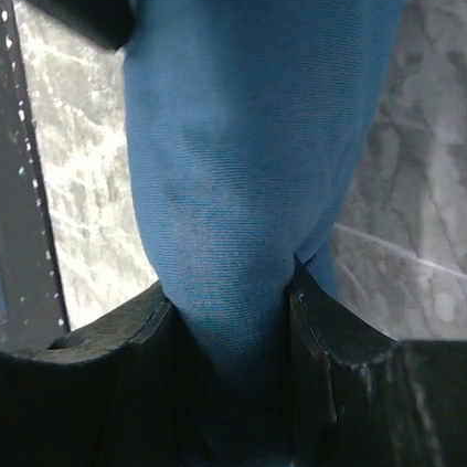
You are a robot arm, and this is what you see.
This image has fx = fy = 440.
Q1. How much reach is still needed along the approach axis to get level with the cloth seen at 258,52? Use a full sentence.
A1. Counting only the direction the gripper points, the cloth seen at 258,52 is ahead of the jaw tips by 5 millimeters.

